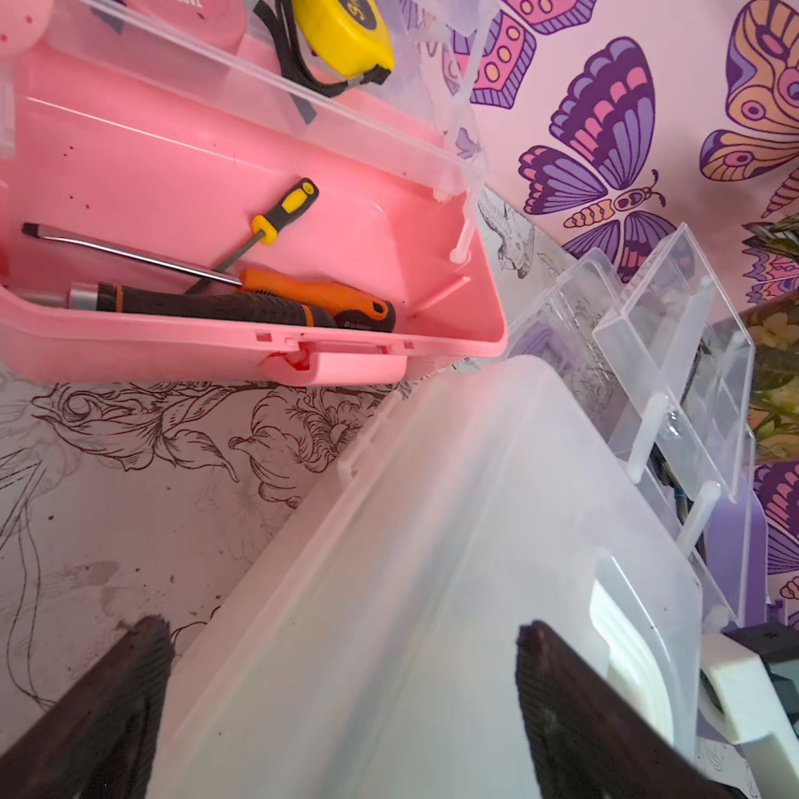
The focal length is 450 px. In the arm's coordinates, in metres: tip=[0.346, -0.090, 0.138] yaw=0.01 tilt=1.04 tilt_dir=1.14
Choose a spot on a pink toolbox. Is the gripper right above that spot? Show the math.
Pink toolbox: at (180, 164)
Going straight down, the gripper lands at: (172, 625)
Offset right in the picture ≈ -0.032 m
Offset up in the picture ≈ 0.227 m
Picture right, in the arm's axes = (cos(yaw), sin(yaw)) = (cos(0.01), sin(0.01)) = (1.000, 0.010)
Picture up, in the arm's axes = (-sin(yaw), cos(yaw)) = (-0.010, 1.000)
Move = offset right * picture right + offset up * picture up = -0.032 * (1.000, 0.010) + 0.227 * (-0.010, 1.000) = (-0.034, 0.227) m
Goal = tip + move = (0.346, -0.090) + (-0.034, 0.227) = (0.312, 0.137) m
Length of the move = sqrt((-0.034)^2 + 0.227^2) = 0.230 m
Lined up (within 0.02 m)? 0.230 >= 0.02, so no
